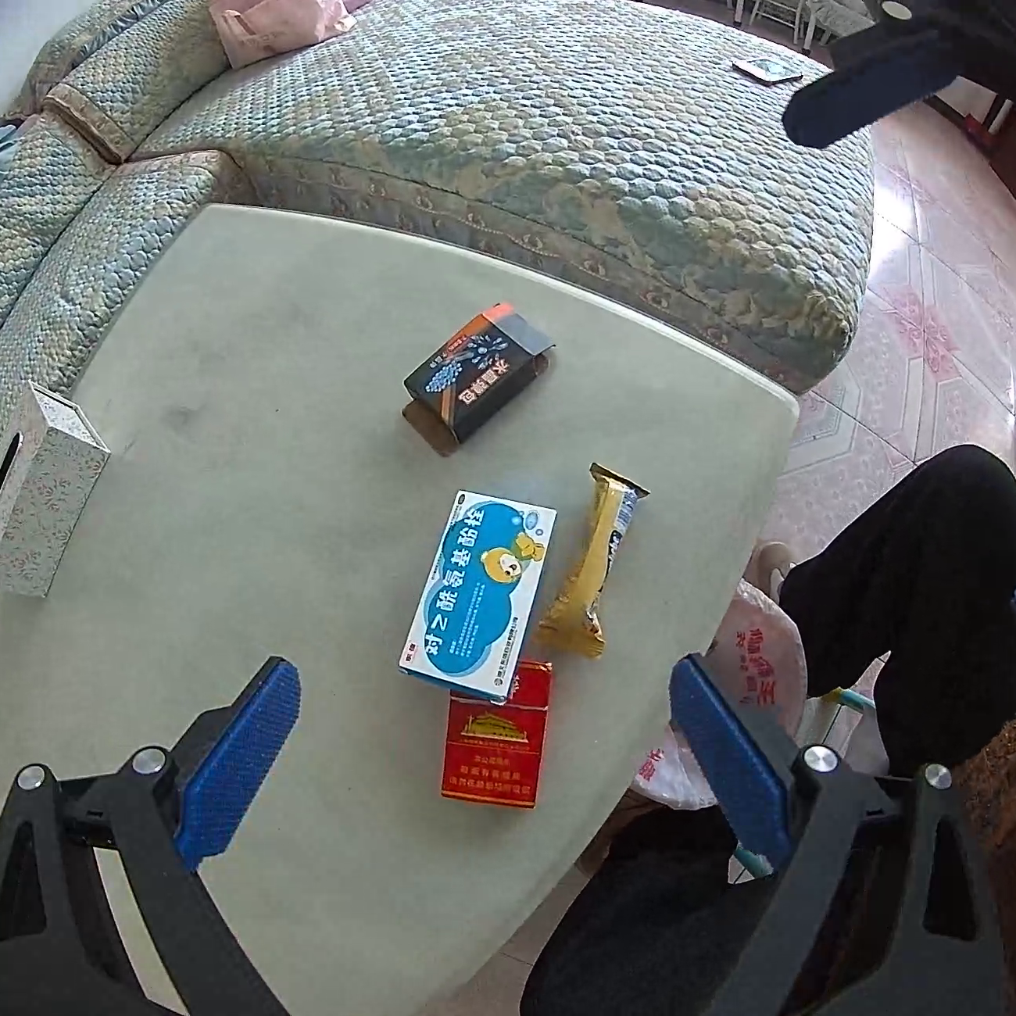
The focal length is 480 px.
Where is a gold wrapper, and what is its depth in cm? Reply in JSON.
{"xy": [590, 563], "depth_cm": 25.9}
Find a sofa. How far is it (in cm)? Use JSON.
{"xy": [529, 141], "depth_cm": 44.1}
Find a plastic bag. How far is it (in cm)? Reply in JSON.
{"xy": [756, 671], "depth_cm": 53.9}
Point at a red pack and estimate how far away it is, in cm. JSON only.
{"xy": [495, 742], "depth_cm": 25.3}
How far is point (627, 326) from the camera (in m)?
0.318
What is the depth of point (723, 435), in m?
0.293
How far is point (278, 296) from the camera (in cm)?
37.0
